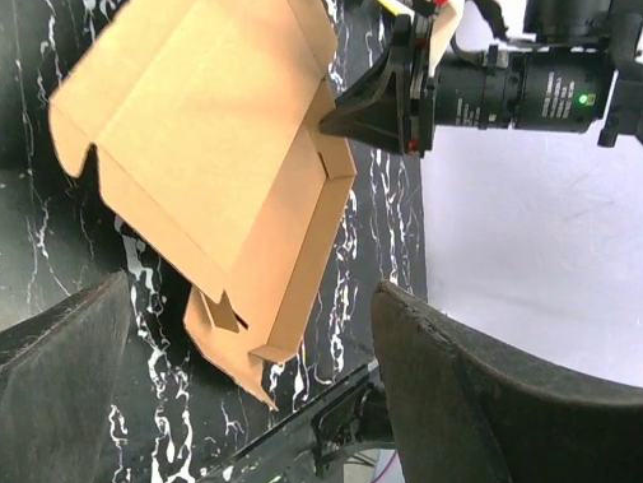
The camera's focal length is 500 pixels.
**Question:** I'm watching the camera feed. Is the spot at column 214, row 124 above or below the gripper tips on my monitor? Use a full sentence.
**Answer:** In the picture, the spot at column 214, row 124 is above the gripper tips.

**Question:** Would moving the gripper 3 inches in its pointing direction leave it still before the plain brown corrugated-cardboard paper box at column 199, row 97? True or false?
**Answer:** True

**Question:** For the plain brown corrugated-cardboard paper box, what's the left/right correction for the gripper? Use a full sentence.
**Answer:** The lateral move that lines the hand up with the plain brown corrugated-cardboard paper box is 1.2 inches left.

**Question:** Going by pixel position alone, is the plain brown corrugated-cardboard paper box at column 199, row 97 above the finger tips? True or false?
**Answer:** True.

